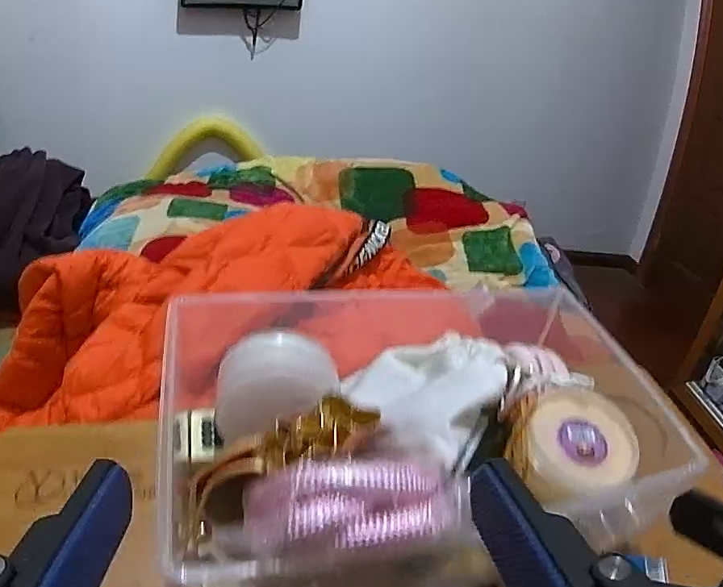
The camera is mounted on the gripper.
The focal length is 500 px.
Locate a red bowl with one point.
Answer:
I can't spot any red bowl.
At what distance from the camera does point (676,326) appear?
Answer:
6.6 feet
How far is the white jar at (275,377) from where the picture was taken?
Answer:
0.7 feet
